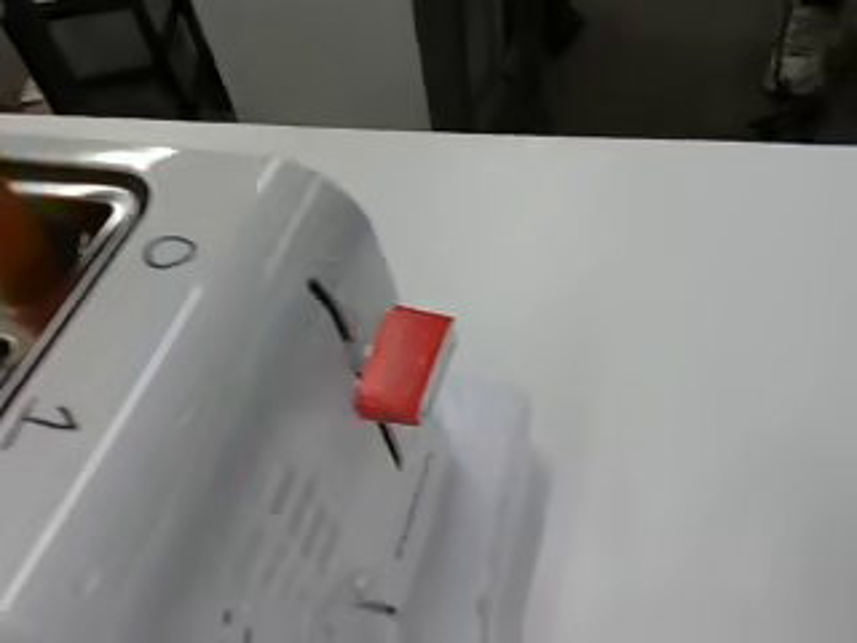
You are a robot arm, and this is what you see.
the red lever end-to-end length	36 mm.
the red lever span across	21 mm.
